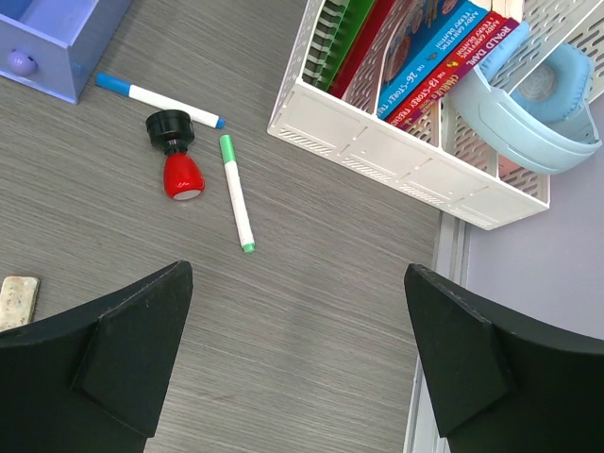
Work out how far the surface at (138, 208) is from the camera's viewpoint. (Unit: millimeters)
About 330 mm

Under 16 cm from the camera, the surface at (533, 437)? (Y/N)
Y

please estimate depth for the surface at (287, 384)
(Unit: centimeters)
About 33.6 cm

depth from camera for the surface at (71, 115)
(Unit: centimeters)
About 33.1 cm

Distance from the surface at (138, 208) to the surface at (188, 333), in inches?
About 4.7 in

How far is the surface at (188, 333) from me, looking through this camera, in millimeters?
About 316 mm

